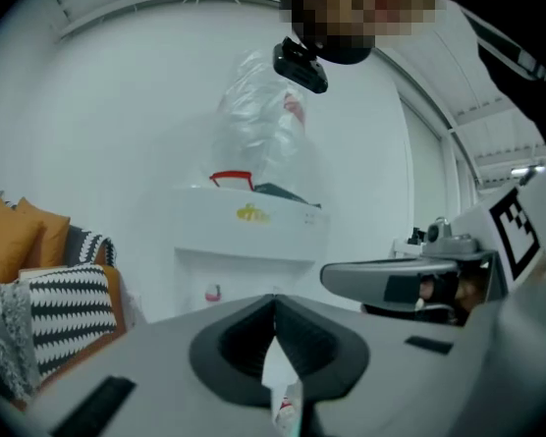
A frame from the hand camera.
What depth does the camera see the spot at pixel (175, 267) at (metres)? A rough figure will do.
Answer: 0.27 m from the camera.
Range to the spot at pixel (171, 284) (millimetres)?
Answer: The camera is 266 mm from the spot at pixel (171, 284).
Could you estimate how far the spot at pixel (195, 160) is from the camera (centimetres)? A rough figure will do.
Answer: Its depth is about 40 cm.
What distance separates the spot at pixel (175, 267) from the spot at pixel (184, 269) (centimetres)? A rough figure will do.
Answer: Around 2 cm, point to point.
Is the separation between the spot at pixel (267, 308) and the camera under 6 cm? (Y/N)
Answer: N
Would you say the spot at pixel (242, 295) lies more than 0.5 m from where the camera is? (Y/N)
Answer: N
